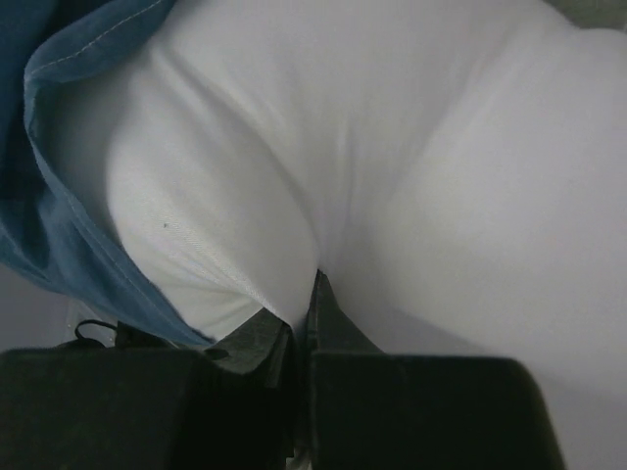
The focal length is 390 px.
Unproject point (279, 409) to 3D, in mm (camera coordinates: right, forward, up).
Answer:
(-7, 63, -29)

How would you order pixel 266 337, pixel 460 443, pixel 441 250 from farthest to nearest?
pixel 441 250 → pixel 266 337 → pixel 460 443

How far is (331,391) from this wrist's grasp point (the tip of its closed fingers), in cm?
11.8

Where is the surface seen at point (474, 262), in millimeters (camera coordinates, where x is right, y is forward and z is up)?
(83, 209, -16)

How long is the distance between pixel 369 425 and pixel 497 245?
0.661 feet

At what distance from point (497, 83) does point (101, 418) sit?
23.4cm

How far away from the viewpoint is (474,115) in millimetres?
210

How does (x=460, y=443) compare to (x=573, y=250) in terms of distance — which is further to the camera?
(x=573, y=250)

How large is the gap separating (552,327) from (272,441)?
0.197 meters

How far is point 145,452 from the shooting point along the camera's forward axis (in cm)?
2.9

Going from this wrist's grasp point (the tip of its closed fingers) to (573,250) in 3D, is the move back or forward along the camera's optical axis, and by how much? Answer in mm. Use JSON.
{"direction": "forward", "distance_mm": 61}

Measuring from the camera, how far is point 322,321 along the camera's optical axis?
94 millimetres

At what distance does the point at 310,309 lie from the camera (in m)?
0.103

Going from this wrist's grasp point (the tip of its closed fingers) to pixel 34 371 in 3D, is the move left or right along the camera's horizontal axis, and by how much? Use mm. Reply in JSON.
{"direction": "left", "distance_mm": 20}

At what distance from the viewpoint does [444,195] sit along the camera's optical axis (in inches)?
8.28

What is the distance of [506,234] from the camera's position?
0.686 feet

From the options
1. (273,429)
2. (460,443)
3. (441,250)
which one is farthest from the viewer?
(441,250)

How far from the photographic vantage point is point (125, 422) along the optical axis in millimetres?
30

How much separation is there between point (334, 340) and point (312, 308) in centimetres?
2.2

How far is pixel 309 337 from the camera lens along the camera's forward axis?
8.6 centimetres

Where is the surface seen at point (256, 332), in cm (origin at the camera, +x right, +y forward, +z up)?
(-1.5, 8.7, -2.3)

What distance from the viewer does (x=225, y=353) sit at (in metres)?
0.072

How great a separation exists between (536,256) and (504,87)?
0.310ft

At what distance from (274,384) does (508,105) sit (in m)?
0.211

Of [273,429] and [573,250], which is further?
[573,250]

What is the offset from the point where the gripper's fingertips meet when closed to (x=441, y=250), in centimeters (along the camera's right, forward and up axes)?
(7.0, 5.9, 0.9)
